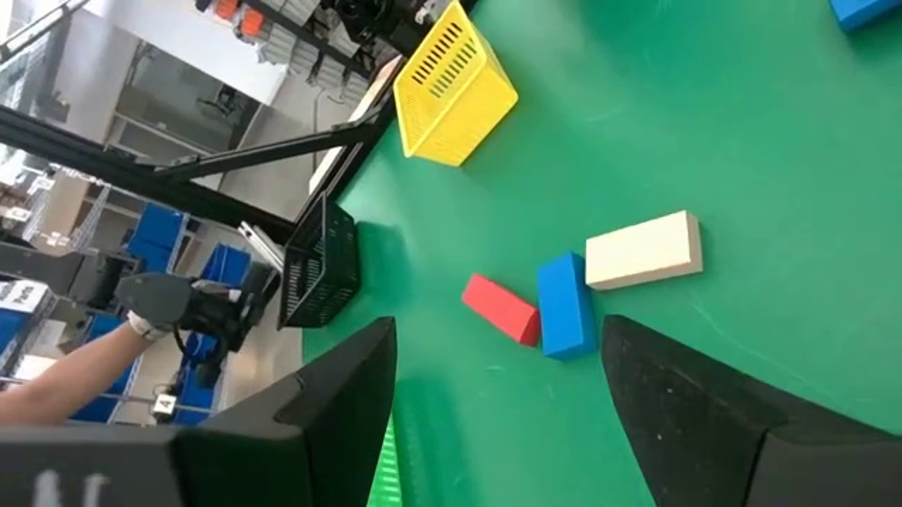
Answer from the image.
Tap the red bar at (503, 309) on its left side, camera view. Does the red bar at (503, 309) end up farther or closer, relative to the cream bar at (644, 251)?
Options: farther | closer
closer

If the cream bar at (644, 251) were turned to face toward the red bar at (503, 309), which way would it face in the image, left or right?
Options: right | left
left

